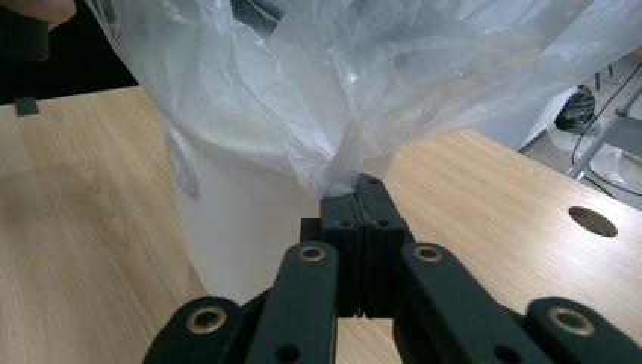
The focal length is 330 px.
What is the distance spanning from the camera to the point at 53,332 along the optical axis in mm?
203

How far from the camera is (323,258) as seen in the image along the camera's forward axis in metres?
0.070

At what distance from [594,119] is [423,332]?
2553 mm

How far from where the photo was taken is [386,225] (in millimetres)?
82

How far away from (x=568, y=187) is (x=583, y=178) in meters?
1.610

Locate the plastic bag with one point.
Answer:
[364,69]

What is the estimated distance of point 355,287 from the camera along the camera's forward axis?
0.265ft

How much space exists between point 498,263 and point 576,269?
3.16 inches

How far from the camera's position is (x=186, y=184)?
159 mm

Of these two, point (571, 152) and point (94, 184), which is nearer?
point (94, 184)

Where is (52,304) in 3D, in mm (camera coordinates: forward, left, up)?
(217, 178, -81)

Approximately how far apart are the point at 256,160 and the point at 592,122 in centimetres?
251.1

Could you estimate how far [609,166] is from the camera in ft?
5.861

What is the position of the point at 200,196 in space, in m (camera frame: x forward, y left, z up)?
(0.155, 0.056, -0.007)

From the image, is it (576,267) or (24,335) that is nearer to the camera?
(24,335)

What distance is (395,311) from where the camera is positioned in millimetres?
76

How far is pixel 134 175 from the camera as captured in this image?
0.330 m

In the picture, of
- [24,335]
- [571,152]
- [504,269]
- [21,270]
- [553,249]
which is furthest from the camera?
[571,152]
